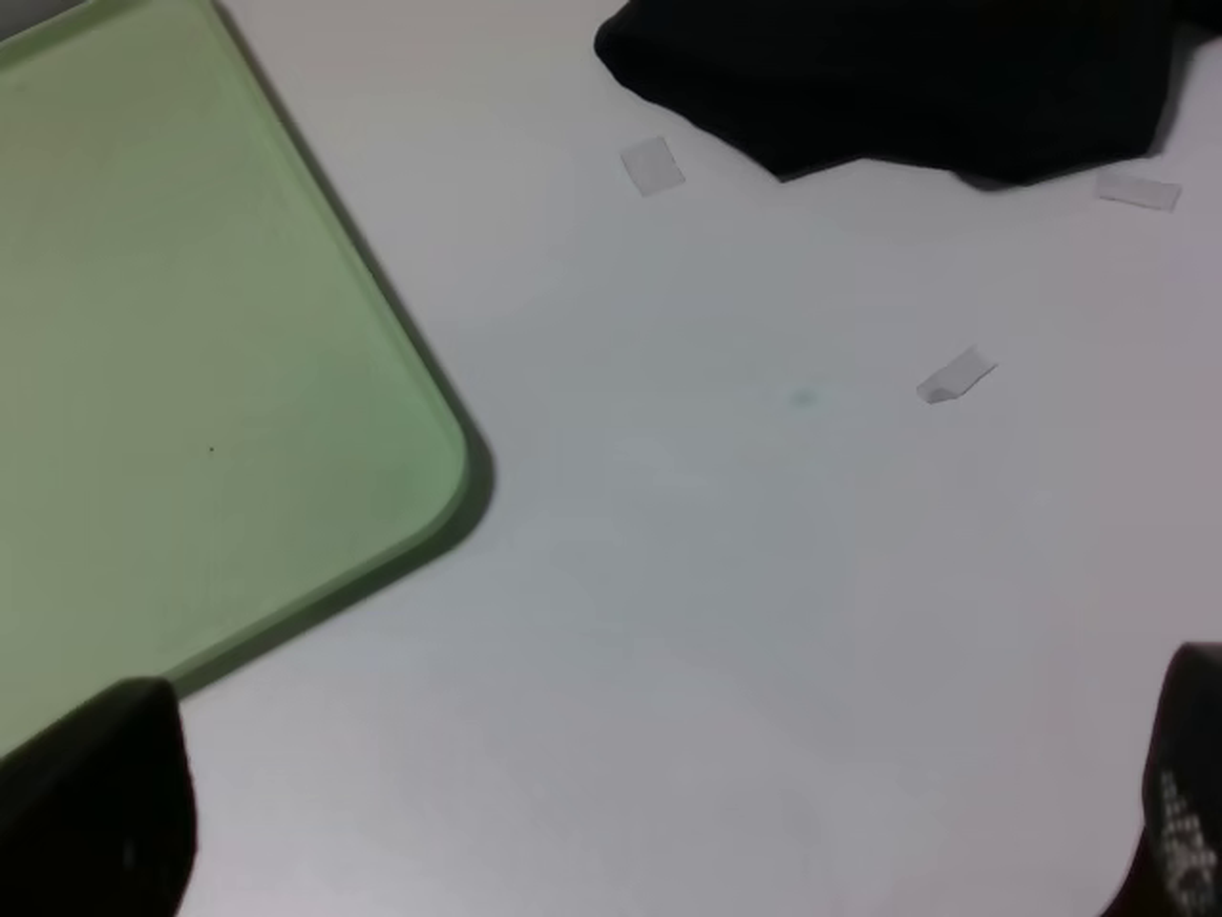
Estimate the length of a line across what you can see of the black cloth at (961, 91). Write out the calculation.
Actual size: about 20.4 cm
Opposite edges: (636, 91), (1165, 91)
Apparent size = 1165 - 636 = 529 px
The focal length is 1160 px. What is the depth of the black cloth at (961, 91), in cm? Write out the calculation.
Depth = focal length * actual size / apparent size = 1160 * 20.4 / 529 = 44.7 cm
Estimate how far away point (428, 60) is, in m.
0.525
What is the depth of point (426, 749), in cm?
36.3
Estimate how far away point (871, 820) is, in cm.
33.3
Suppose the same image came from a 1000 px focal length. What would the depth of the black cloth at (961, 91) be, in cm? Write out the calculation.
Depth = focal length * actual size / apparent size = 1000 * 20.4 / 529 = 38.6 cm
